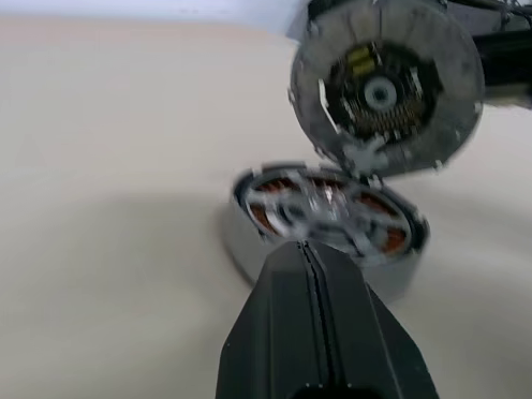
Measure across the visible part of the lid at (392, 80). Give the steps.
Real span ~ 7.3 cm
Edges: (291, 100), (481, 64)
Span in pixels = sqrt((481 - 291)**2 + (100 - 64)**2) = 193 px
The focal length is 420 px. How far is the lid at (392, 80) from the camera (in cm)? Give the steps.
Distance = focal length * real span / span in pixels = 420 * 7.3 / 193 = 15.9 cm
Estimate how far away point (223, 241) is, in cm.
20.0
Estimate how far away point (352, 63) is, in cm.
15.9
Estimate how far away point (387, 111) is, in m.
0.166
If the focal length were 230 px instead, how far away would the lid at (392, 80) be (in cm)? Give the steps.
Distance = focal length * real span / span in pixels = 230 * 7.3 / 193 = 8.7 cm
